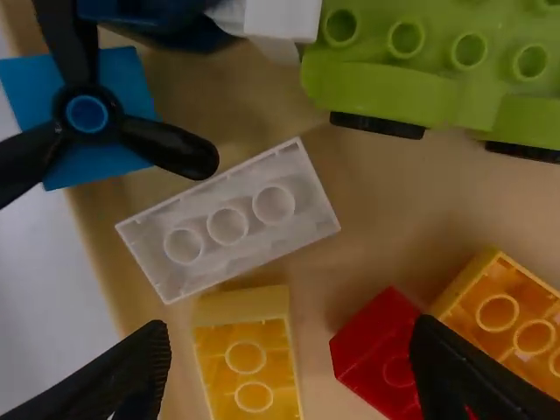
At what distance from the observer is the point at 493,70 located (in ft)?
0.297

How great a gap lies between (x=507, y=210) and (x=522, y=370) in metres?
0.056

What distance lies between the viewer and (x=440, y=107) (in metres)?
0.084

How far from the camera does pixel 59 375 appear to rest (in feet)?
0.471

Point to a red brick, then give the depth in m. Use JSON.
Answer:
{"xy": [381, 346], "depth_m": 0.113}

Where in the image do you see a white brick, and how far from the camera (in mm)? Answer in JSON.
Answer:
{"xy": [228, 219], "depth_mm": 116}

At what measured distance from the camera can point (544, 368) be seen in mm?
116

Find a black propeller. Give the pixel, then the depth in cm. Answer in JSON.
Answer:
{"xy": [87, 114], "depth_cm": 8.8}

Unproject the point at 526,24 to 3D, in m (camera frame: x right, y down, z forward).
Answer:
(0.062, -0.049, 0.087)

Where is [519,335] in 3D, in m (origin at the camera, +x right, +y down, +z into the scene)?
(0.079, 0.042, 0.115)

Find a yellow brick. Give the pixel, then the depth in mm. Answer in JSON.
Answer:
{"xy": [248, 364], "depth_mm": 118}

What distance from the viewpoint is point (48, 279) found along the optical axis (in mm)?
131

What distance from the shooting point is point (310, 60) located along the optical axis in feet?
0.298

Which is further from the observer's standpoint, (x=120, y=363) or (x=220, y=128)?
(x=220, y=128)

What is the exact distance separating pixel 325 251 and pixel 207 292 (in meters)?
0.048

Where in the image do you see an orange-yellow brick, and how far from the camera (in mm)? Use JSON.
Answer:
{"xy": [507, 315], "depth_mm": 113}

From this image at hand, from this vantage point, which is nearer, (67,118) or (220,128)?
(67,118)

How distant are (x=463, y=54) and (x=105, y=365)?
0.110m

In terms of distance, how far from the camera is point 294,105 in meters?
0.114

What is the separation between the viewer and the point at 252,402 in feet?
0.402

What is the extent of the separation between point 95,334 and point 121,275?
0.106 ft

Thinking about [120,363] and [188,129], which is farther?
[188,129]
